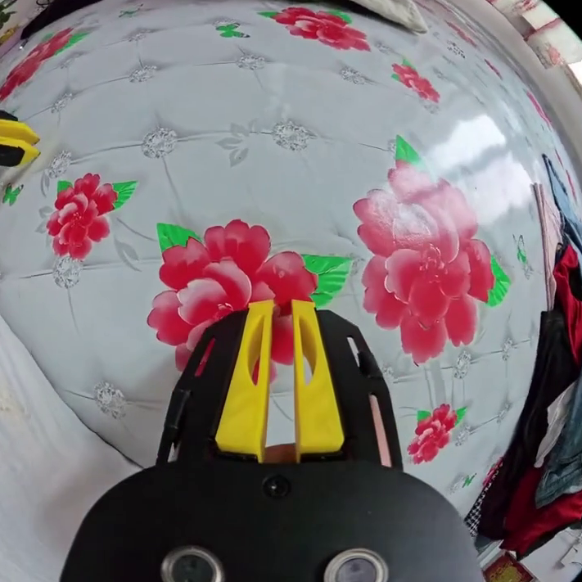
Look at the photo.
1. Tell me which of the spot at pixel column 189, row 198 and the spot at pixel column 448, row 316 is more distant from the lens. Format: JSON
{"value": "spot at pixel column 448, row 316"}
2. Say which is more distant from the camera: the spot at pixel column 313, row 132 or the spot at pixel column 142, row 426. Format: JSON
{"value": "spot at pixel column 313, row 132"}
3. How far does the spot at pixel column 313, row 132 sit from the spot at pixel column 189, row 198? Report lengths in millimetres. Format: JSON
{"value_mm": 137}
